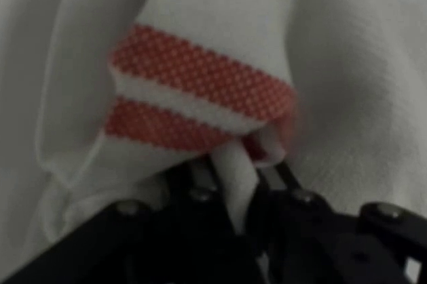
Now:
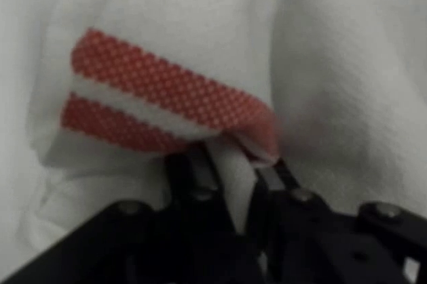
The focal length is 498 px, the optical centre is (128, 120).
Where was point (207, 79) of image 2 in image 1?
moved
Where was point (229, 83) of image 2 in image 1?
moved
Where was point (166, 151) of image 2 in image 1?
moved
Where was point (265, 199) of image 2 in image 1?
on the gripper
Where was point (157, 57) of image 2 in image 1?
moved
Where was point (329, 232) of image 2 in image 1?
on the gripper
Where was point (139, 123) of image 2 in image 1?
moved
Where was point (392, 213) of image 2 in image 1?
on the gripper
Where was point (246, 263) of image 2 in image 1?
on the gripper
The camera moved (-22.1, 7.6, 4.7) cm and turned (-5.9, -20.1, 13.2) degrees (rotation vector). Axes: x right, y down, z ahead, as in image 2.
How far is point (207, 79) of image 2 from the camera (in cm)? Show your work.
Match in image 1: it moved, so can't triangulate
Depth by eye: about 13.6 cm
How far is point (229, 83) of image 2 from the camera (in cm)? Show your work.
Match in image 1: it moved, so can't triangulate
Depth by eye: about 13.7 cm
